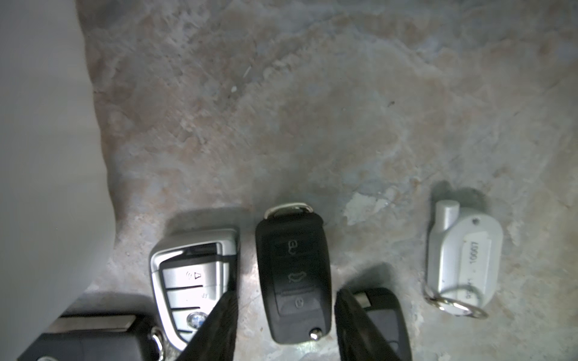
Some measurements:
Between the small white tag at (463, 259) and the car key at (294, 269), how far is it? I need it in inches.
3.1 in

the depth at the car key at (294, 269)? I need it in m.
0.090 m

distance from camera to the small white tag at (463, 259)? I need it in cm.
9.5 cm

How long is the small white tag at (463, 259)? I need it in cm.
5.3 cm

